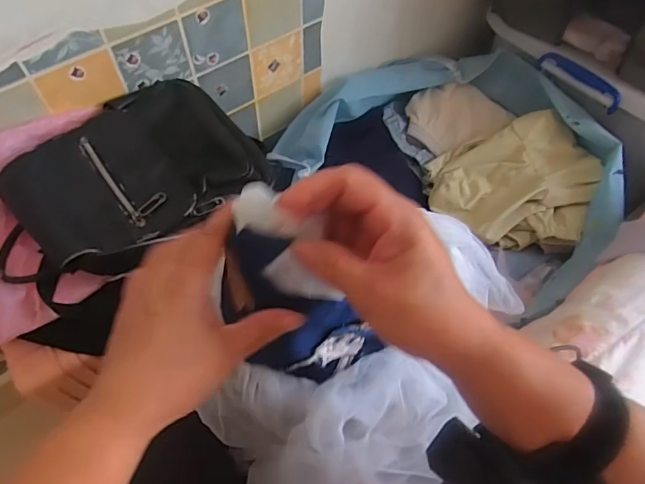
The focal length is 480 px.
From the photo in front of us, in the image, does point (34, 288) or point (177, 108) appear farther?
point (177, 108)

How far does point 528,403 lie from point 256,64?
70.5 centimetres

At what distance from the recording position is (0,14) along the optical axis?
0.52 meters

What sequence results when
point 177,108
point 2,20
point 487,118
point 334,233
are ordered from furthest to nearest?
point 487,118
point 177,108
point 2,20
point 334,233

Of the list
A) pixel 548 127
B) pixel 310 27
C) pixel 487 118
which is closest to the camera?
pixel 310 27

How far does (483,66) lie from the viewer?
1.03m

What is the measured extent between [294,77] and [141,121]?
13.39 inches

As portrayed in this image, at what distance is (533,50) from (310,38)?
18.07 inches

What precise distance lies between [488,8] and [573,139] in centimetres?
33.9

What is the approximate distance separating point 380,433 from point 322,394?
0.220 feet

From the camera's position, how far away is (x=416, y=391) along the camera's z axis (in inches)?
15.41

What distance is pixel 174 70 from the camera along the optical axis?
709 millimetres

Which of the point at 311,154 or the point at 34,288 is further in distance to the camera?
the point at 311,154

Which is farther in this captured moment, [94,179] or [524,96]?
[524,96]

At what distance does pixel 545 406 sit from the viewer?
0.23m

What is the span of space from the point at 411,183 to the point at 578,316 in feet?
1.54

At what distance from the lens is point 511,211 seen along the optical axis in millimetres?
876

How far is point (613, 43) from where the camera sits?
870mm

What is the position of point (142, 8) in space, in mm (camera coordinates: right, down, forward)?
(-232, -301, 612)

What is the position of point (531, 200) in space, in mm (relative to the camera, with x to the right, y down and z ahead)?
(392, -78, 890)

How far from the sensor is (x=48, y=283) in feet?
1.93

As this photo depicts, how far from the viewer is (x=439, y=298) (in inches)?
9.17

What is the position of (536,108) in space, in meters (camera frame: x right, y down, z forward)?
(0.439, -0.274, 0.976)
